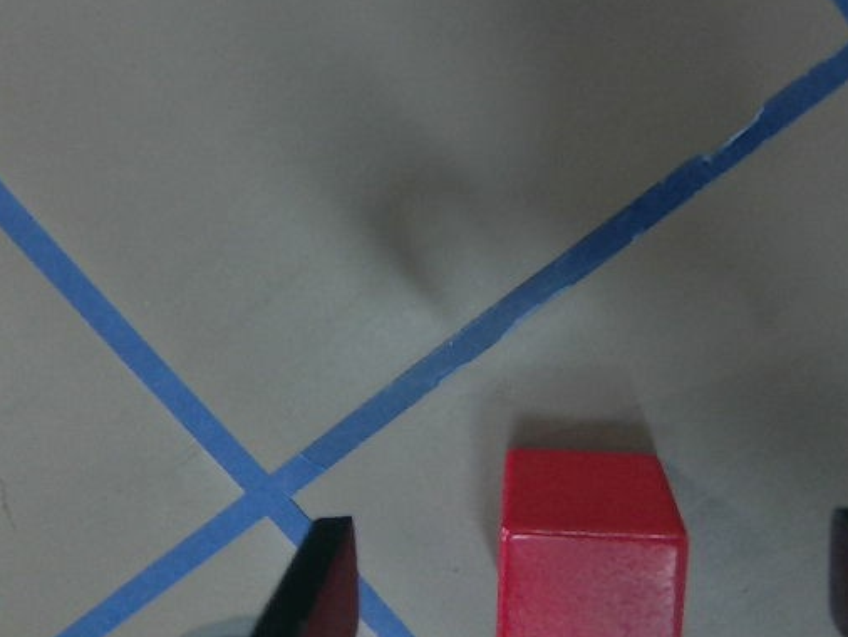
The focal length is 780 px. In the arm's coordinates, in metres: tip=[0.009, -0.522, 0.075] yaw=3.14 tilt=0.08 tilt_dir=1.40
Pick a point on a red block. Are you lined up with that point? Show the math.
Red block: pixel (590, 540)
Spot straight below the gripper: (571, 389)
Offset right in the picture ≈ 0.003 m
Offset up in the picture ≈ -0.021 m
Picture right, in the arm's axes = (cos(yaw), sin(yaw)) = (cos(3.14), sin(3.14)) = (-1.000, 0.002)
Picture up, in the arm's axes = (-sin(yaw), cos(yaw)) = (-0.002, -1.000)
Move = offset right · picture right + offset up · picture up = 0.003 · (-1.000, 0.002) + (-0.021) · (-0.002, -1.000) = (-0.003, 0.021) m
Goal = tip + move = (0.009, -0.522) + (-0.003, 0.021) = (0.006, -0.501) m
Distance to move = √((-0.003)² + 0.021²) = 0.021 m
Lined up (within 0.02 m)? 0.021 ≥ 0.02, so no
